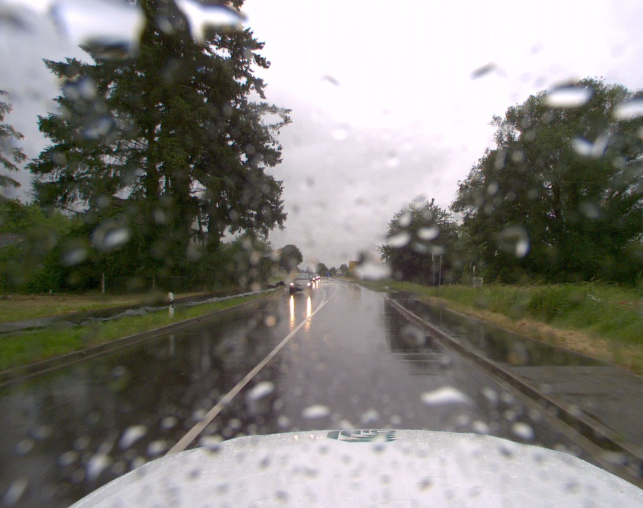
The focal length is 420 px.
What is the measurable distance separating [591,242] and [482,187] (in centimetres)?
1002

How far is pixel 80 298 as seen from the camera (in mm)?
25147

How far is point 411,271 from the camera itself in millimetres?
72926

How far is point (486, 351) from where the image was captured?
7.42 m

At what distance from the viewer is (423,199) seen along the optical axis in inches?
2633

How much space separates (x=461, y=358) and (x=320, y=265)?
166 feet

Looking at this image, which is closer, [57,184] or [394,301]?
[394,301]

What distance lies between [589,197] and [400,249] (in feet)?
103

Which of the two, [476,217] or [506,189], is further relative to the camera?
[476,217]

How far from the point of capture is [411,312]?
16.1m

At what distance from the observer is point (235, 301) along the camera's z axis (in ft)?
68.4

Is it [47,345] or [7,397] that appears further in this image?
[47,345]

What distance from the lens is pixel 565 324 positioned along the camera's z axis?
963 centimetres

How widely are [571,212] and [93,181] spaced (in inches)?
1327

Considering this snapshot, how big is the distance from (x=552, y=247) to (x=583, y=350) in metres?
37.0

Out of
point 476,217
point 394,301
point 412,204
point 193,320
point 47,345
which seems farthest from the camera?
point 412,204

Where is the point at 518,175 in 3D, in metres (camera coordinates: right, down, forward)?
(16.66, -6.46, 34.23)

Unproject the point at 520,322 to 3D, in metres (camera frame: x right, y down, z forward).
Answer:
(5.47, 1.85, 10.99)

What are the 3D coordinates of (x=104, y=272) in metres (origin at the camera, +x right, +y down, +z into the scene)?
(-13.23, 1.17, 27.22)

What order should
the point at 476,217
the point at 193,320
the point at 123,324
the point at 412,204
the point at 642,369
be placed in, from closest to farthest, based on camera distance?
the point at 642,369
the point at 123,324
the point at 193,320
the point at 476,217
the point at 412,204

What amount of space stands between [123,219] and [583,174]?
33.0 metres

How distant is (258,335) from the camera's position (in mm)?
28877

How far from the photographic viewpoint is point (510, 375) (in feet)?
18.6
